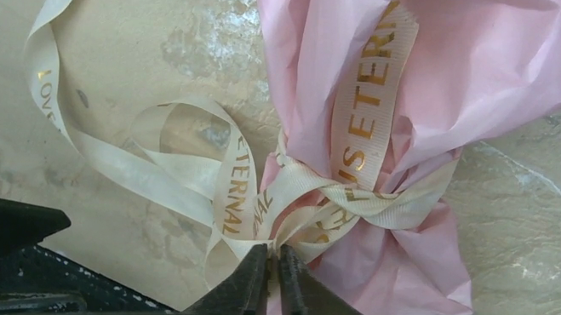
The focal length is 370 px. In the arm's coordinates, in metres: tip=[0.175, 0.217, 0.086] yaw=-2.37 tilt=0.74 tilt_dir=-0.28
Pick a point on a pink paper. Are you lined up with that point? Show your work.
Pink paper: at (513, 56)
Going straight down, the gripper lands at: (326, 230)
Gap right in the image ≈ 0.073 m
Gap up in the image ≈ 0.072 m
Image right, in the arm's axes = (cos(yaw), sin(yaw)) = (cos(-2.37), sin(-2.37)) = (-0.717, -0.697)
Image up, in the arm's axes = (-sin(yaw), cos(yaw)) = (0.697, -0.717)
Move = gap right × image right + gap up × image up = 0.073 × (-0.717, -0.697) + 0.072 × (0.697, -0.717) = (-0.002, -0.103) m
Target = tip + move = (0.175, 0.217) + (-0.002, -0.103) = (0.173, 0.114) m
Length of the move = √((-0.002)² + (-0.103)²) = 0.103 m
Lined up (within 0.02 m)? 0.103 ≥ 0.02, so no
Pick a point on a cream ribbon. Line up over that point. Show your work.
Cream ribbon: at (202, 186)
Going straight down, the gripper lands at: (326, 230)
Gap right in the image ≈ -0.080 m
Gap up in the image ≈ 0.022 m
Image right, in the arm's axes = (cos(yaw), sin(yaw)) = (cos(-2.37), sin(-2.37)) = (-0.717, -0.697)
Image up, in the arm's axes = (-sin(yaw), cos(yaw)) = (0.697, -0.717)
Move = gap right × image right + gap up × image up = -0.080 × (-0.717, -0.697) + 0.022 × (0.697, -0.717) = (0.073, 0.040) m
Target = tip + move = (0.175, 0.217) + (0.073, 0.040) = (0.248, 0.257) m
Length of the move = √(0.073² + 0.040²) = 0.083 m
Lined up already (within 0.02 m)? 0.083 ≥ 0.02, so no
